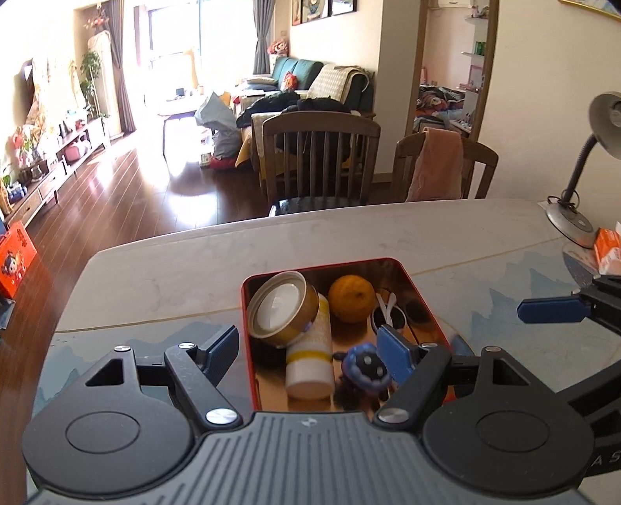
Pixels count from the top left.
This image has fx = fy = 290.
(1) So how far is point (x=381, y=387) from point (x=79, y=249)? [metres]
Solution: 2.15m
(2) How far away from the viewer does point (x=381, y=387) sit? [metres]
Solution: 0.23m
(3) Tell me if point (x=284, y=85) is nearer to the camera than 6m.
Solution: yes
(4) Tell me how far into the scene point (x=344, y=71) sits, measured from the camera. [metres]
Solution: 1.69m
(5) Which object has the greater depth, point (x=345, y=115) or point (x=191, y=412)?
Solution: point (x=345, y=115)
